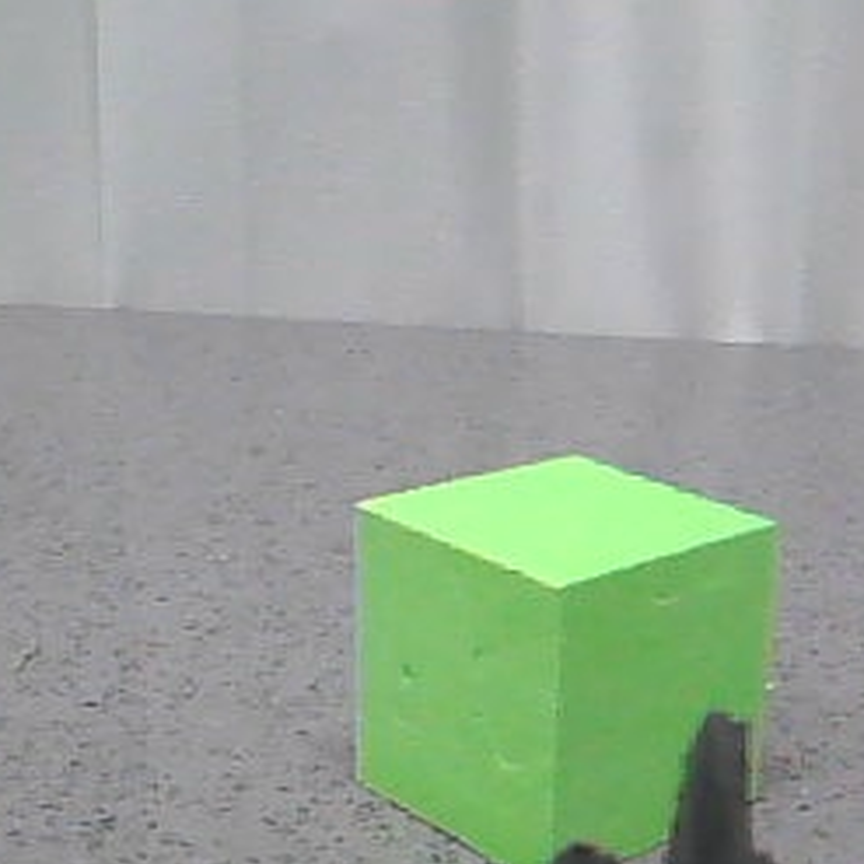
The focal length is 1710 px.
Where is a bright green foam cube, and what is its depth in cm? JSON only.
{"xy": [557, 610], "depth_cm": 30.1}
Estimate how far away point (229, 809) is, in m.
0.345
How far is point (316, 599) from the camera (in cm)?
45.4
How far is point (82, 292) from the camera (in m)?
0.773
